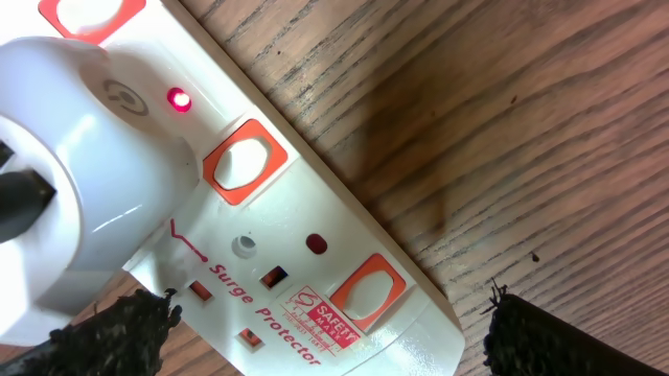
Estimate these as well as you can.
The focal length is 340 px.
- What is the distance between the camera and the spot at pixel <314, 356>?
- 0.109 m.
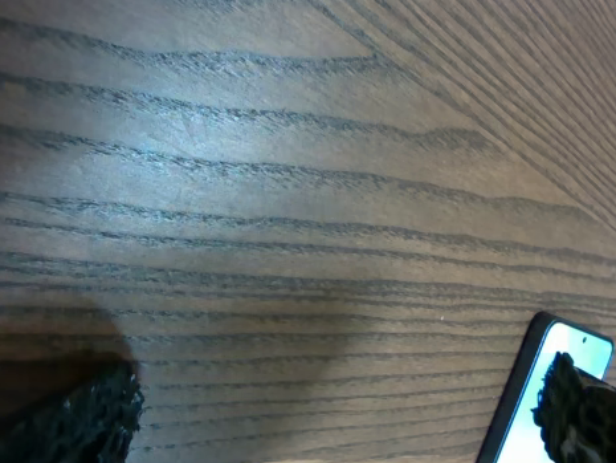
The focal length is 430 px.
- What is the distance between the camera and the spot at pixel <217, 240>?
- 0.105 m.
